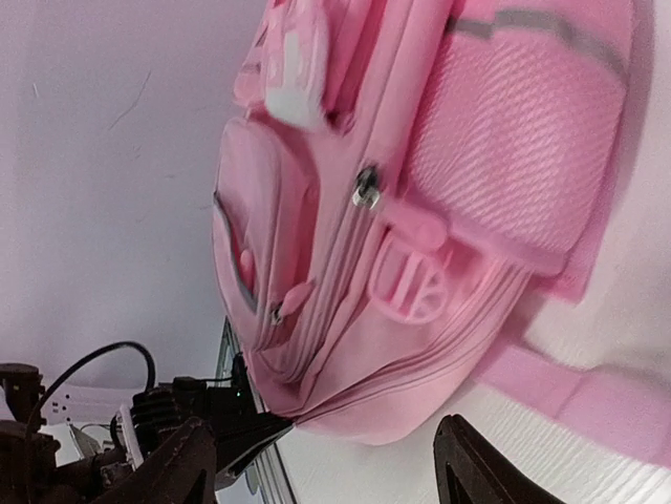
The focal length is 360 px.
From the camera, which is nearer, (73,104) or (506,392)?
(506,392)

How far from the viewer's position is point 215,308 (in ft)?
2.348

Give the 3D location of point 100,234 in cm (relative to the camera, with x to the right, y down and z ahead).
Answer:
(-40.6, -3.3, 55.7)

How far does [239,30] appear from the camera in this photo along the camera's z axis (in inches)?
19.14

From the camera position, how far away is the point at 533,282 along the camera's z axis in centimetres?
16.4

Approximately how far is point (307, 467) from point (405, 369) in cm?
27.1

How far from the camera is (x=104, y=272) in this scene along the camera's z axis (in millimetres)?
594

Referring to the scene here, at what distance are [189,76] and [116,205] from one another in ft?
0.812

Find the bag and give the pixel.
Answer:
[419, 210]

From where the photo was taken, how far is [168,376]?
771mm

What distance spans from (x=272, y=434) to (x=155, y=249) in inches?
18.91

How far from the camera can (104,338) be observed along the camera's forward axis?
2.167 feet

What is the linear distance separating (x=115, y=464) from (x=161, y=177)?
0.462m

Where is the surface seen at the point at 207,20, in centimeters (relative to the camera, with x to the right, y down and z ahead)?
(-18.8, -36.1, 46.2)

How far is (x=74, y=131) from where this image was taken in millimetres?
459

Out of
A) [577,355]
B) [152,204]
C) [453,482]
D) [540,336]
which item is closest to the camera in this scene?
[453,482]

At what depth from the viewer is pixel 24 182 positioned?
1.500ft

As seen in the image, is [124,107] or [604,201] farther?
[124,107]
